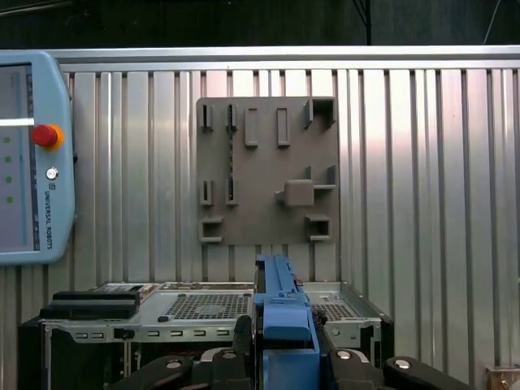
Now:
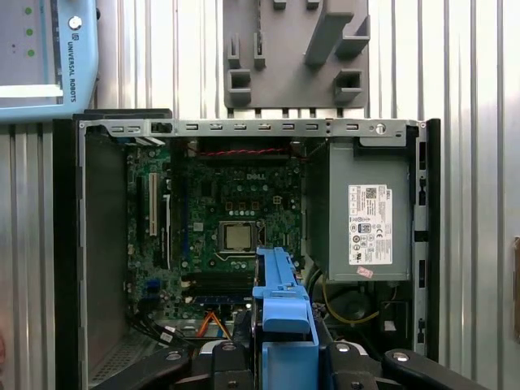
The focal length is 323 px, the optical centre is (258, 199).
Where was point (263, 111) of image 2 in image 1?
[236, 249]
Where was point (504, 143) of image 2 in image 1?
[473, 275]
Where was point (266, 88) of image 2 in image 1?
[238, 228]
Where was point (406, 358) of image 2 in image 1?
on the gripper
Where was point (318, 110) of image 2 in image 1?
[290, 247]
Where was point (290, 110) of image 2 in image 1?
[263, 248]
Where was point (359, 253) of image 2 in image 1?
out of view
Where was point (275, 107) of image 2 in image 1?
[248, 245]
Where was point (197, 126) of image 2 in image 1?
[158, 333]
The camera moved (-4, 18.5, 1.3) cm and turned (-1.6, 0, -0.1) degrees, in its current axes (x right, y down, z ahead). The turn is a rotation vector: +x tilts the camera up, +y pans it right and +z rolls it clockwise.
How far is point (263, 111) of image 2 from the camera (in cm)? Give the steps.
In image 1: (236, 249)
Lens distortion: small
With the camera's turn undone = (236, 249) rotated by (1.6, 0, 0.1) degrees = (236, 240)
Shift in y = 240 - 111 = 129 px
Pixels from centre = 240 - 199 = 41 px
Depth = (focal length * move down - pixels from centre * move ahead) / shift = (323 * 18.5 - 41 * 1.3) / 129 = (5975.5 - 53.3) / 129 = 5922.2 / 129 = 45.9 cm
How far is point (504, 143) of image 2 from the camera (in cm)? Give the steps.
In image 1: (473, 275)
Lens distortion: small
With the camera's turn undone = (473, 275) rotated by (1.6, 0, 0.1) degrees = (472, 266)
Shift in y = 266 - 143 = 123 px
Pixels from centre = 266 - 199 = 67 px
Depth = (focal length * move down - pixels from centre * move ahead) / shift = (323 * 18.5 - 67 * 1.3) / 123 = (5975.5 - 87.1) / 123 = 5888.4 / 123 = 47.9 cm
